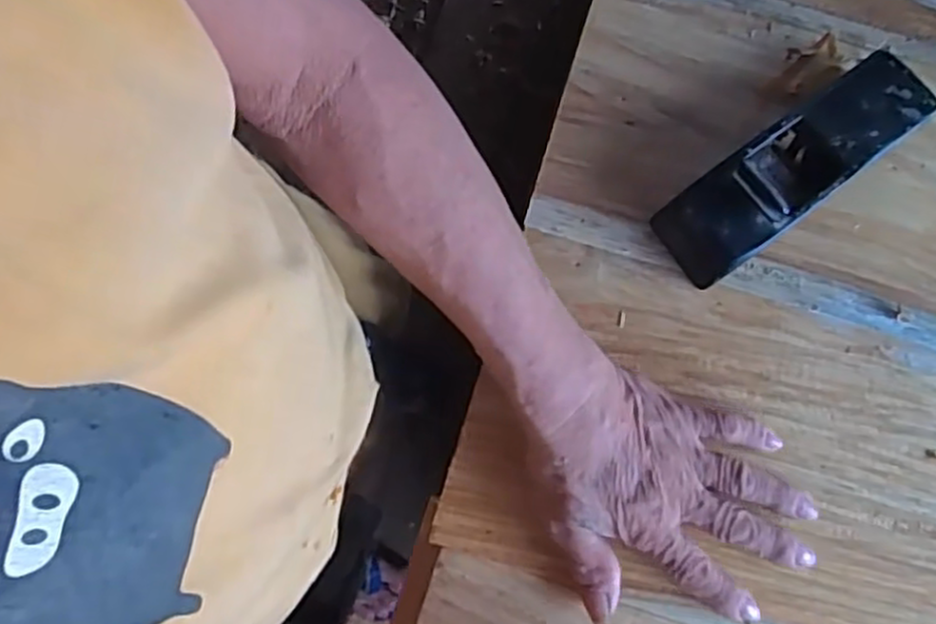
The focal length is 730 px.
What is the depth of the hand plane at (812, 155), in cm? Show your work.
Edges: (672, 257), (915, 73)
Physical size ≈ 20.6 cm
Size in pixels = sqrt((915 - 672)^2 + (257 - 73)^2) = 305 px
Depth = focal length * physical size / size in pixels = 730 * 20.6 / 305 = 49.3 cm
